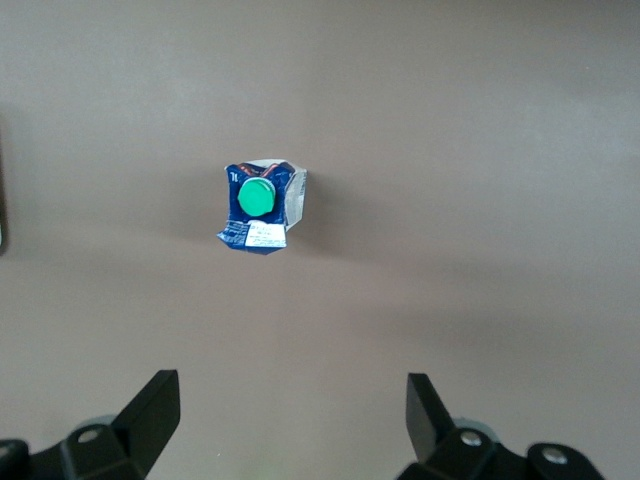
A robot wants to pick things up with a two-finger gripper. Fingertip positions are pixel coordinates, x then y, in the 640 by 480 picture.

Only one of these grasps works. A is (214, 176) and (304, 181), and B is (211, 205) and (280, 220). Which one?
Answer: A

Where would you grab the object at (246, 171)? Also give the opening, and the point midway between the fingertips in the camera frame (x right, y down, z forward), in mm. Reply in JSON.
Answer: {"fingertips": [[220, 206], [297, 209]], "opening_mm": 76, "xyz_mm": [-62, -33, 382]}

